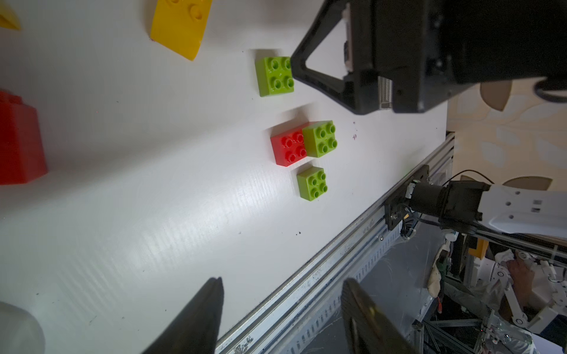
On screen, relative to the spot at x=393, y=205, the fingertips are lower.
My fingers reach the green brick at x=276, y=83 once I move 0 inches left, 3 inches up and 6 inches forward.
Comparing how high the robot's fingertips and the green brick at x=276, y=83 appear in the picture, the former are lower.
